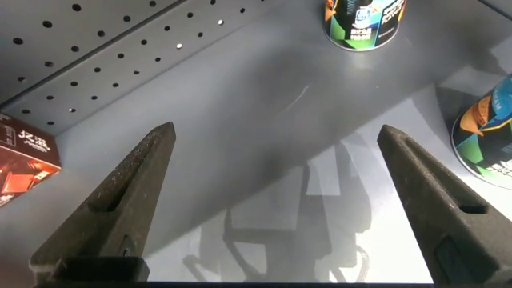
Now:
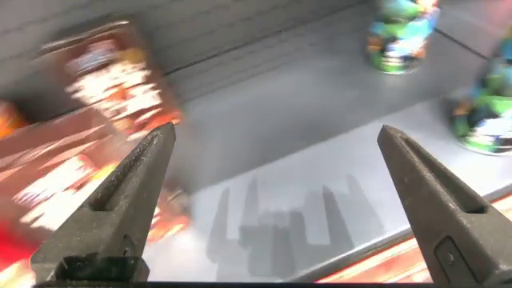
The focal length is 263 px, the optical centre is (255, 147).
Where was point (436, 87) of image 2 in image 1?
[426, 69]
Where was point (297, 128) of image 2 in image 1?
[222, 172]
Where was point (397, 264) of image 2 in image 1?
out of view
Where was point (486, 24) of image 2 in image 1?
out of view
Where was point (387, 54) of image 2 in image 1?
[351, 24]
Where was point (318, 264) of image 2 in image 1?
out of view
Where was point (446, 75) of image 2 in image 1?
[439, 45]
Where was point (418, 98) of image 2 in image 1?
[401, 92]
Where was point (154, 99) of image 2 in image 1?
out of view
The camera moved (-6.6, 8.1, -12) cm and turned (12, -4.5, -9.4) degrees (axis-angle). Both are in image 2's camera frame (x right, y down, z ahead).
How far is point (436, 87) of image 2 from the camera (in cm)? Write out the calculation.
Match in image 1: (426, 69)
Lens distortion: small
Without the rotation = (426, 69) rotated by (-12, 4.5, 9.4) degrees = (458, 154)
Parallax in y = 154 - 87 = 67 px
Pixels from centre = 154 - 147 = 7 px
Depth = (focal length × move down - pixels from centre × move ahead) / parallax = (263 × 8.1 - 7 × (-12)) / 67 = (2130.3 - (-84)) / 67 = 2214.3 / 67 = 33.0 cm
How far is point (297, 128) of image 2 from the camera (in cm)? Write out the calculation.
Match in image 1: (222, 172)
Lens distortion: small
Without the rotation = (222, 172) rotated by (-12, 4.5, 9.4) degrees = (234, 225)
Parallax in y = 225 - 128 = 97 px
Pixels from centre = 225 - 147 = 78 px
Depth = (focal length × move down - pixels from centre × move ahead) / parallax = (263 × 8.1 - 78 × (-12)) / 97 = (2130.3 - (-936)) / 97 = 3066.3 / 97 = 31.6 cm
